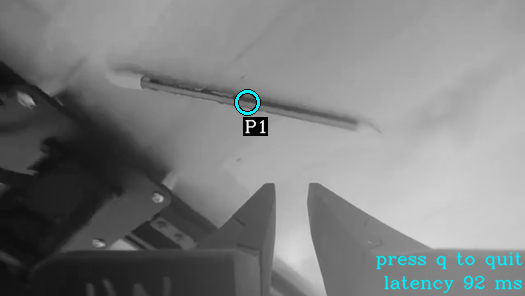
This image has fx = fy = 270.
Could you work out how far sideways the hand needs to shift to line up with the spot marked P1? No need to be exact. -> 0.02 m left
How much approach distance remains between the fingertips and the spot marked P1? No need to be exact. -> 0.08 m
